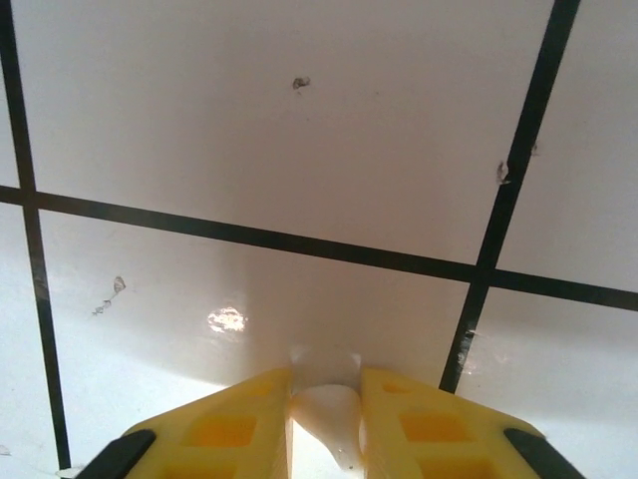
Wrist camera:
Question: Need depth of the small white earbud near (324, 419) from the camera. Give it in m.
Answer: Approx. 0.09 meters.

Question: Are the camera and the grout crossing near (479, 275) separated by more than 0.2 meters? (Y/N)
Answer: N.

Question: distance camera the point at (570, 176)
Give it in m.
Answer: Approx. 0.07 meters.

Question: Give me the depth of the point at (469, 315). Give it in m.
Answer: Approx. 0.08 meters.

